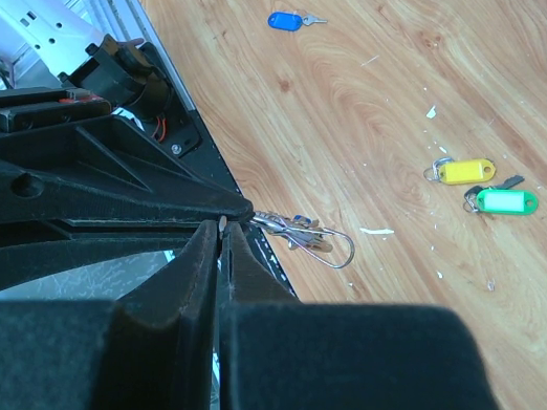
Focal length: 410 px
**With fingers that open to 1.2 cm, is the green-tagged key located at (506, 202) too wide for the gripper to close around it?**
Yep

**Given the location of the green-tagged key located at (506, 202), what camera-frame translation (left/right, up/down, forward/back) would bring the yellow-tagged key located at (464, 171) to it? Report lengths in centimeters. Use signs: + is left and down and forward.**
(-2.7, 3.0, -2.3)

